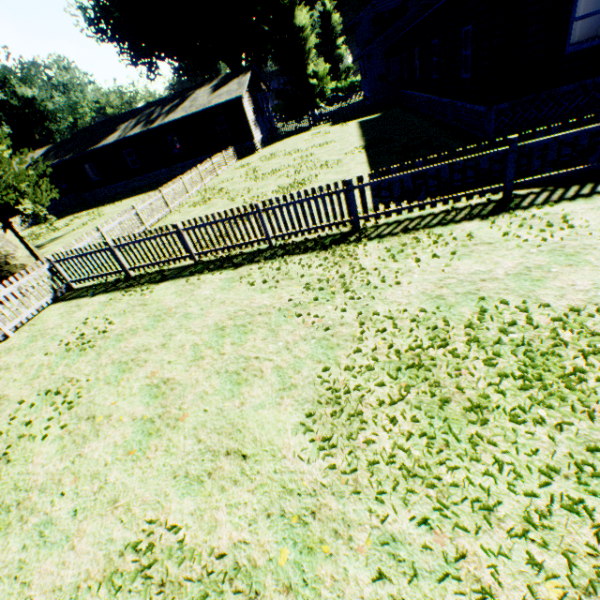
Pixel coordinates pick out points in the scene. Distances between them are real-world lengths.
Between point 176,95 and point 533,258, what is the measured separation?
116 feet

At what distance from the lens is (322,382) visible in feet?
13.6

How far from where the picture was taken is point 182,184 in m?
18.0

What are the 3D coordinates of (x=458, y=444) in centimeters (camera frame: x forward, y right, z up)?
(305, 162, -147)

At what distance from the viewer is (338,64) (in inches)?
2420

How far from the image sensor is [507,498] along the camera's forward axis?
2.60 metres

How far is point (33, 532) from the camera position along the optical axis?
357 cm

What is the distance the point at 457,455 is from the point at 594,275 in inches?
143

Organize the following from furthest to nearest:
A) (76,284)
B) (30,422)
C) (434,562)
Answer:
(76,284)
(30,422)
(434,562)

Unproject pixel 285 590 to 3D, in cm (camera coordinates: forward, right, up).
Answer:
(252, -12, -244)

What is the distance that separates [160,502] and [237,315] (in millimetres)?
3420

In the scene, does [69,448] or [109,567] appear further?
[69,448]

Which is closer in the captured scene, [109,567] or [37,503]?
[109,567]

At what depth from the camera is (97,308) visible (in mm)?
8500

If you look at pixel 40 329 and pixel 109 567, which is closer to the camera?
pixel 109 567

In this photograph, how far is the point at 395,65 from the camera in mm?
35938

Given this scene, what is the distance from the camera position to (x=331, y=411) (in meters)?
3.77

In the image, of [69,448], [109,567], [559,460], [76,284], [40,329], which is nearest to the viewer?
[559,460]

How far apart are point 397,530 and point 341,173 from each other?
510 inches

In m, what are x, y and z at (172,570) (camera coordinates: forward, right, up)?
(2.86, -1.22, -2.58)

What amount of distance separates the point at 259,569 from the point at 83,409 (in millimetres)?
4172

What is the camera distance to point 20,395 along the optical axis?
604 cm

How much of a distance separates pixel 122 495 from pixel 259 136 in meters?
30.6
